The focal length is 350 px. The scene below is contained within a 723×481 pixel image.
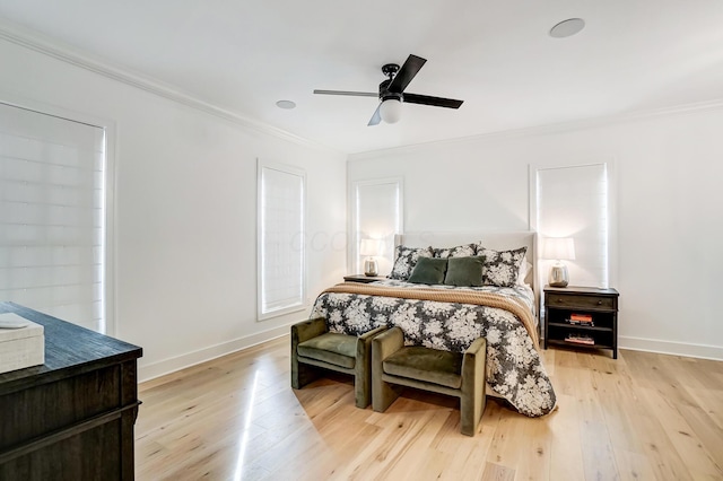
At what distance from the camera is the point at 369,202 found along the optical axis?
18.5ft

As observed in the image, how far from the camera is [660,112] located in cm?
377

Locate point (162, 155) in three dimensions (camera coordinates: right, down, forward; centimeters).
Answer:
(-186, -79, 326)

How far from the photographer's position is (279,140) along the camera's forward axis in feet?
14.9

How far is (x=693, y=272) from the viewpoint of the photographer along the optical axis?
3.69 meters

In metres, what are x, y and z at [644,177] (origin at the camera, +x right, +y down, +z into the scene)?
(3.13, -0.69, 3.88)

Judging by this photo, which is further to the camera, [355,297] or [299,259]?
[299,259]

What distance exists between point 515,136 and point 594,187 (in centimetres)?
112

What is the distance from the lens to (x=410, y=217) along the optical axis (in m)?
5.26

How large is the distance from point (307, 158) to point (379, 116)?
2.16 meters

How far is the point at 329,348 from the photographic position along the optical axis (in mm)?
2814

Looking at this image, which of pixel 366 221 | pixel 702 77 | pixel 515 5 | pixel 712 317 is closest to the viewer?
pixel 515 5

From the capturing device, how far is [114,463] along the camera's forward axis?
0.91 m

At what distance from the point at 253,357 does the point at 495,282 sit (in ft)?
9.04

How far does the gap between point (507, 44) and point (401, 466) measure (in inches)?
113

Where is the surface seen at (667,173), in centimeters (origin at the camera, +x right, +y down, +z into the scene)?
(330, -73, 379)

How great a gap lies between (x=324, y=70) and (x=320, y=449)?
2.79m

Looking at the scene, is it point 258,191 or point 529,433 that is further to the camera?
point 258,191

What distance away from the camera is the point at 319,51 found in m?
2.63

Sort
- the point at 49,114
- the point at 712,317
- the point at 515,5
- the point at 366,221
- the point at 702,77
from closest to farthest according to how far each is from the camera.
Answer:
the point at 515,5 → the point at 49,114 → the point at 702,77 → the point at 712,317 → the point at 366,221

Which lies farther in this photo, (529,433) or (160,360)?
(160,360)

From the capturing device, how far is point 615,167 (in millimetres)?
4000

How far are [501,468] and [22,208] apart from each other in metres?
3.53
